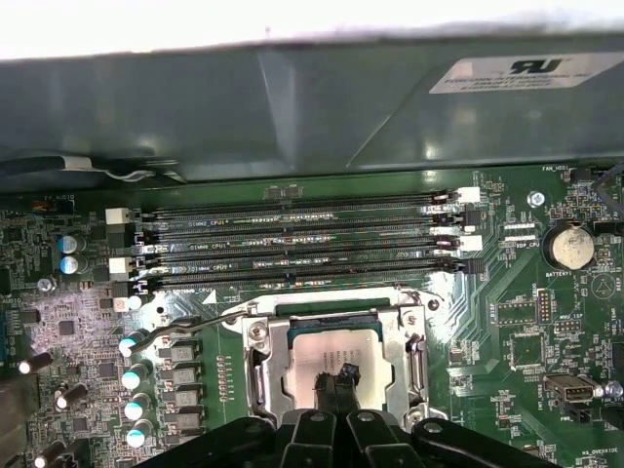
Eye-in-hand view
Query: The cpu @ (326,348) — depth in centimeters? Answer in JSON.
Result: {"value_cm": 17}
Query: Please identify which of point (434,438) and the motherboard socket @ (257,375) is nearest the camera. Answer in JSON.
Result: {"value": "point (434,438)"}
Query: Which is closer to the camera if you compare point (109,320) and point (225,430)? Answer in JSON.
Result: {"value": "point (225,430)"}
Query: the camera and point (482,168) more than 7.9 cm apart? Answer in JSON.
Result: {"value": true}
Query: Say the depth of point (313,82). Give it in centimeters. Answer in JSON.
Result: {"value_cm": 7}
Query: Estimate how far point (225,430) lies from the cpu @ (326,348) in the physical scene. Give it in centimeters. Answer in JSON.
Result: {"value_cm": 8}
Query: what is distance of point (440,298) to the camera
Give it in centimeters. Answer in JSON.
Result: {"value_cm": 18}
